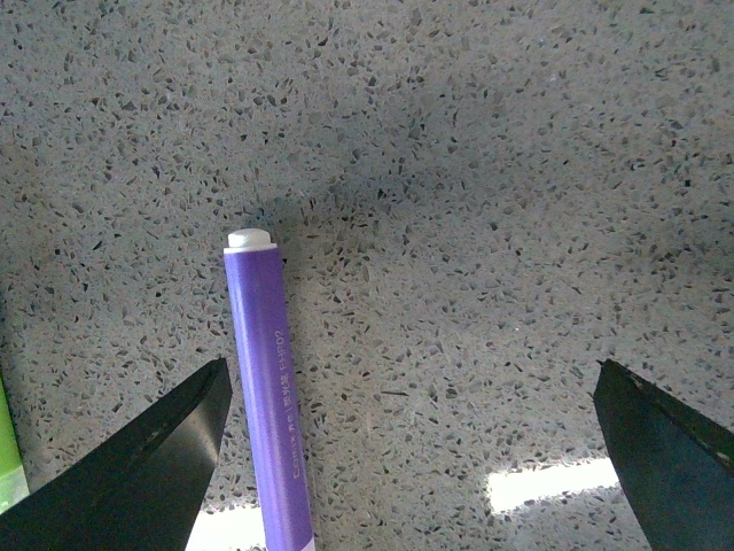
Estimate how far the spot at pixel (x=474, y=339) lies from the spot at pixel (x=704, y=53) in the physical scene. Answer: 10.4 cm
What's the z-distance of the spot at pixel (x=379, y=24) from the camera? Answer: 13.2 cm
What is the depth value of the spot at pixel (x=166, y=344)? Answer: 14.5 cm
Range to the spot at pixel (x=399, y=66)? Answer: 13.3 cm
